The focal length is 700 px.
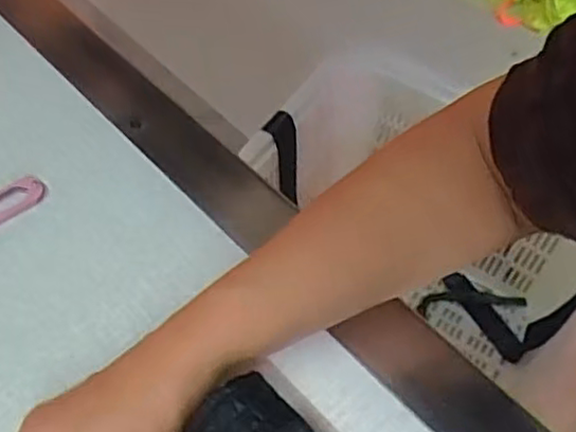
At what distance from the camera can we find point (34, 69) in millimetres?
521

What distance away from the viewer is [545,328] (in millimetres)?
1209

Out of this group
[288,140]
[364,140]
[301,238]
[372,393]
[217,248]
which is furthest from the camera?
[364,140]

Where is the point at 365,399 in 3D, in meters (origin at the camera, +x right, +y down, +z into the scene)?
(0.042, 0.100, 0.384)

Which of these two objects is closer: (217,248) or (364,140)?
(217,248)

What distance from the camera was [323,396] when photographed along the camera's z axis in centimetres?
38.4

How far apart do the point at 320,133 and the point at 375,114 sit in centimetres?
12.6

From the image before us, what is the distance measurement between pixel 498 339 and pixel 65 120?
1038 millimetres

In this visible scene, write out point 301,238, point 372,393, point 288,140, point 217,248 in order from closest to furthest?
point 301,238 < point 372,393 < point 217,248 < point 288,140

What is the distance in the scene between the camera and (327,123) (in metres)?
1.236

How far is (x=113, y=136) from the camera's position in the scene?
48.0 cm

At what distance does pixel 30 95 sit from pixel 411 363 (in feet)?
1.078

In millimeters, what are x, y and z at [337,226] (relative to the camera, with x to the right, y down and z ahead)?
(24, 5, 346)

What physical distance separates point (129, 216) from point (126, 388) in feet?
0.495

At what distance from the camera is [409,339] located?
456 millimetres

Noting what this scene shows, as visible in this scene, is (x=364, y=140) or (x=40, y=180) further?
(x=364, y=140)

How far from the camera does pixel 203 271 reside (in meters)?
0.424

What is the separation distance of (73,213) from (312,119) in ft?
2.659

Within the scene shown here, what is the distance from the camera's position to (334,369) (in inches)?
15.56

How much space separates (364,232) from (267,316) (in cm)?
6.4

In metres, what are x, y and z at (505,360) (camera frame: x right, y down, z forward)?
(0.401, 0.267, 1.309)

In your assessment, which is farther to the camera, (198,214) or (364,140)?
(364,140)

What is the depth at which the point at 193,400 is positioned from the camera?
31.1 cm
